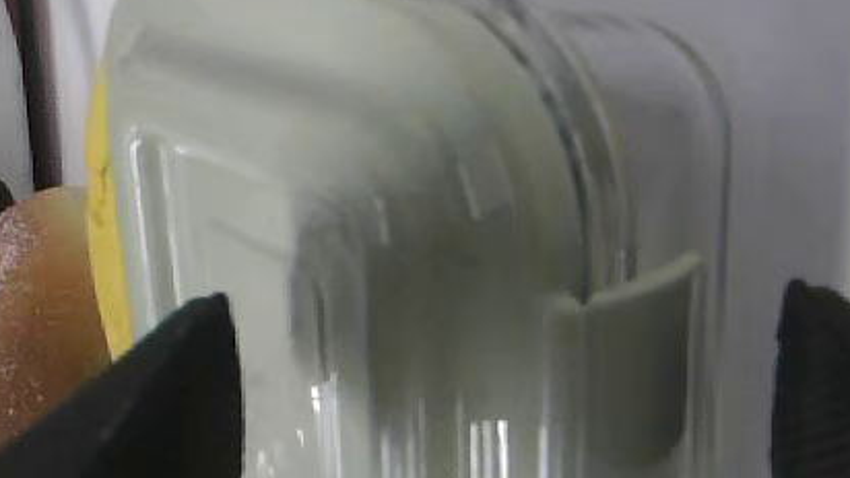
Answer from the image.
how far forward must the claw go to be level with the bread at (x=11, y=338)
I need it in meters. Around 0.132 m to go.
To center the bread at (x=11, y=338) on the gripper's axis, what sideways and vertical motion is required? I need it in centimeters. Shift 13.0 cm to the left and 8.7 cm down.
